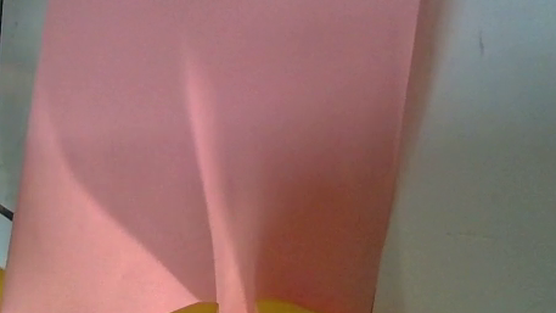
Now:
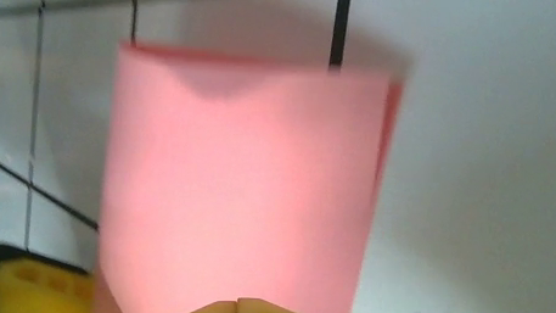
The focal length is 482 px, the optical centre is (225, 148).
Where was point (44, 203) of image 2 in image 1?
[1, 221]
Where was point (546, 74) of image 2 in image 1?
out of view
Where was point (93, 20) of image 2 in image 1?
out of view
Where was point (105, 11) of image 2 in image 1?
out of view
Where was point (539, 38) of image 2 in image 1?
out of view
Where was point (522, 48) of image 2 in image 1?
out of view
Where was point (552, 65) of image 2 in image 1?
out of view
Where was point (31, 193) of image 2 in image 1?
out of view
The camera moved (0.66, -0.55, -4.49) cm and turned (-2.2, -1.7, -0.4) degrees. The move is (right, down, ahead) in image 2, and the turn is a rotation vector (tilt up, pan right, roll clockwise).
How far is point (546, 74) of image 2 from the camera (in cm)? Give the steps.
In image 1: out of view, so can't triangulate
Estimated depth ≈ 8.7 cm
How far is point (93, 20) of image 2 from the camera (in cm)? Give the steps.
In image 1: out of view, so can't triangulate
Estimated depth ≈ 21.9 cm
